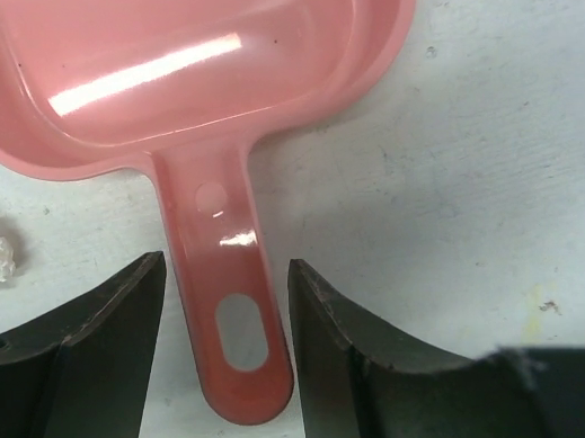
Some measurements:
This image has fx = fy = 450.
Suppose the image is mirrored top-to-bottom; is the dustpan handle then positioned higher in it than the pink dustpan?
yes

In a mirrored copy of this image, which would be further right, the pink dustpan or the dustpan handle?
the pink dustpan

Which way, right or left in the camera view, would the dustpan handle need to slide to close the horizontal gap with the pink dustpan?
left

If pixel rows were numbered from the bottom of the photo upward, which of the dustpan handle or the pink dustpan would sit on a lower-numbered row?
the dustpan handle

